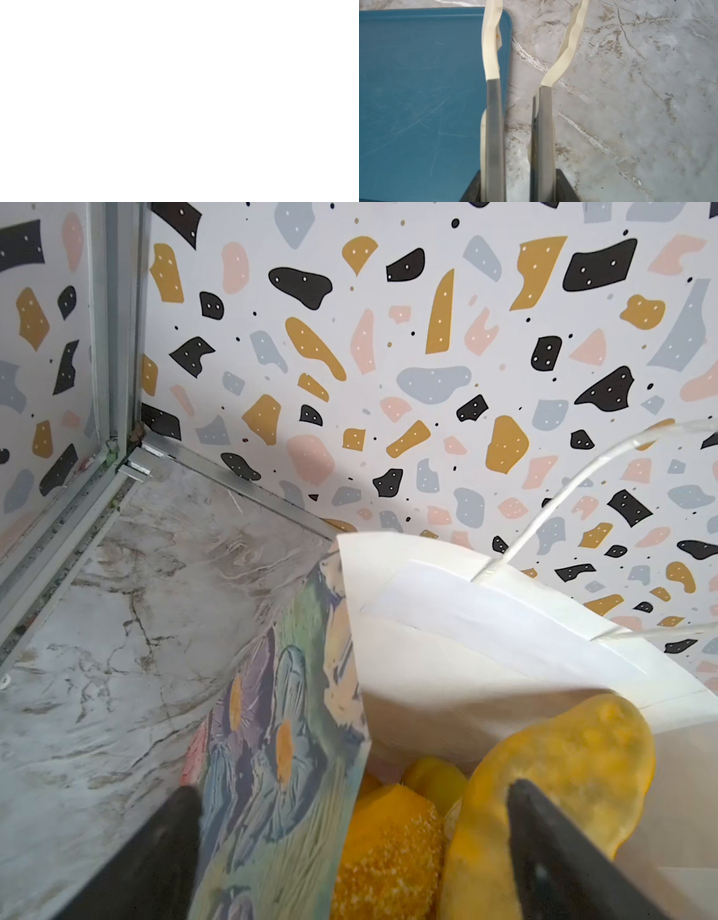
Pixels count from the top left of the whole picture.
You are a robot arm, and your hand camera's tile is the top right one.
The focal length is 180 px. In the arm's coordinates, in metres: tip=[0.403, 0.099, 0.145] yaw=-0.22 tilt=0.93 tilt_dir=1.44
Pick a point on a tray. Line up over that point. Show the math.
Tray: at (374, 96)
Where the gripper would land: (517, 179)
Gap right in the image ≈ -0.219 m
Gap up in the image ≈ 0.095 m
Image right, in the arm's axes = (cos(yaw), sin(yaw)) = (cos(-0.22), sin(-0.22)) = (0.976, -0.218)
Image up, in the arm's axes = (-sin(yaw), cos(yaw)) = (0.218, 0.976)
Move = gap right * image right + gap up * image up = -0.219 * (0.976, -0.218) + 0.095 * (0.218, 0.976) = (-0.193, 0.140) m
Goal = tip + move = (0.403, 0.099) + (-0.193, 0.140) = (0.210, 0.239) m
Length of the move = sqrt((-0.193)^2 + 0.140^2) = 0.238 m
Lined up before moving (within 0.02 m)? 0.238 >= 0.02, so no
